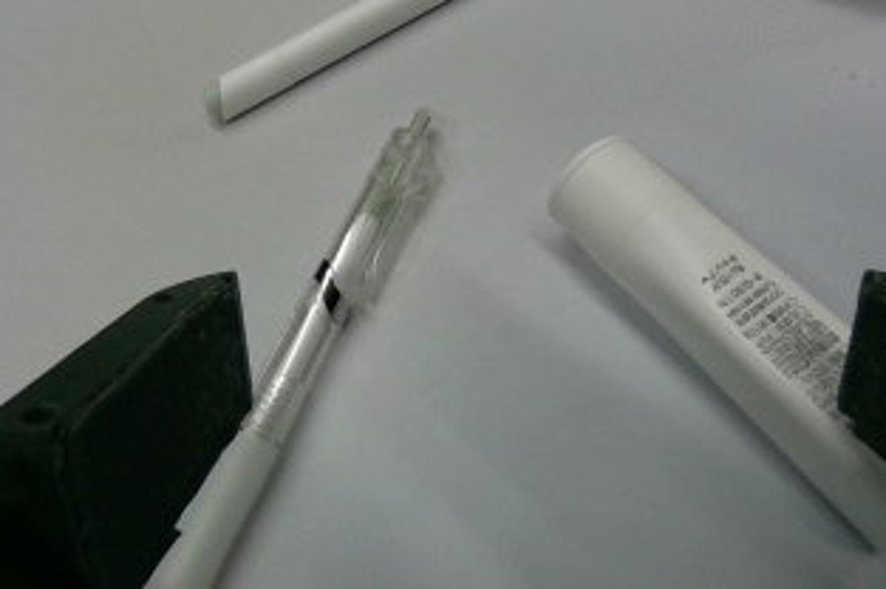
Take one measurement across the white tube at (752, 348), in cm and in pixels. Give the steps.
Actual size: about 2.2 cm
Endpoints: (720, 380), (808, 295)
Size in pixels = sqrt((808 - 720)^2 + (380 - 295)^2) = 122 px
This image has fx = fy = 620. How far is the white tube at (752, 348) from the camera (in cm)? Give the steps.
Distance from the camera = focal length * actual size / size in pixels = 620 * 2.2 / 122 = 11.2 cm
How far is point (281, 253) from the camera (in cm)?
16.4
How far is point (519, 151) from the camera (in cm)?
16.7
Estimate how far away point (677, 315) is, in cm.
11.7
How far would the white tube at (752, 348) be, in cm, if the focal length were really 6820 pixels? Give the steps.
Distance from the camera = focal length * actual size / size in pixels = 6820 * 2.2 / 122 = 123.0 cm
